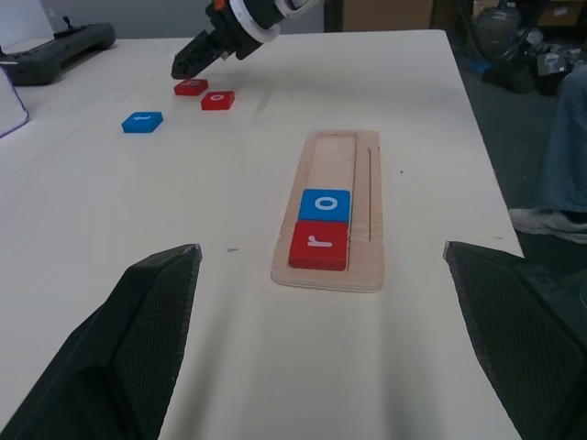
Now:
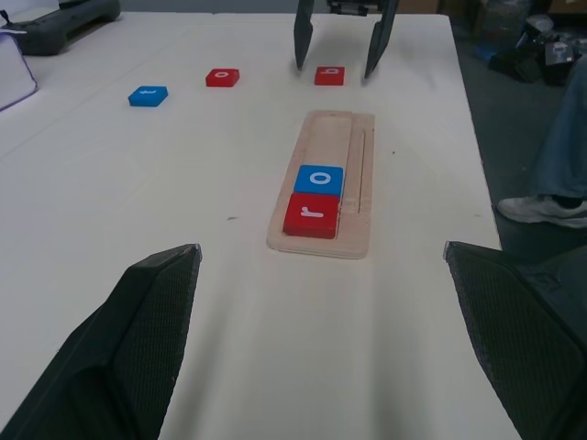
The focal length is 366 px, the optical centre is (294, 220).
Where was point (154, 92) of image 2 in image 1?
[148, 117]
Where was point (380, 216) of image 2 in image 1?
[393, 243]
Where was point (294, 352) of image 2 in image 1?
[309, 407]
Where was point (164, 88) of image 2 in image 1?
[159, 113]
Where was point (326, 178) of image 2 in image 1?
[333, 203]
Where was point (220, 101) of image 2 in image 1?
[217, 124]
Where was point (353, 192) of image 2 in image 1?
[362, 216]
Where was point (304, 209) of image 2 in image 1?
[310, 238]
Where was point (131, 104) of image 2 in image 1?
[125, 130]
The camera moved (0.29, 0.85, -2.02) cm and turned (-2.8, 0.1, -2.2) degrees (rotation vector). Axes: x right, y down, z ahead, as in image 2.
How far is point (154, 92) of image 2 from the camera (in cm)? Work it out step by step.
In image 1: (148, 117)
Lens distortion: small
Without the rotation = (148, 117) rotated by (2.8, -0.1, 2.2) degrees = (149, 92)
Shift in x = 149 - 154 = -5 px, too small to triangulate
Depth ≈ 41.6 cm
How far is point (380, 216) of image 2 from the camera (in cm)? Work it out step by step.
In image 1: (393, 243)
Lens distortion: small
Without the rotation = (393, 243) rotated by (2.8, -0.1, 2.2) degrees = (391, 229)
Shift in y = 229 - 216 = 13 px
Pixels from centre = 229 - 220 = 9 px
Depth = (focal length · move down - pixels from centre · move ahead) / shift = (366 · 0.85 - 9 · (-2.02)) / 13 = (311.1 - (-18.18)) / 13 = 329.28 / 13 = 25.3 cm
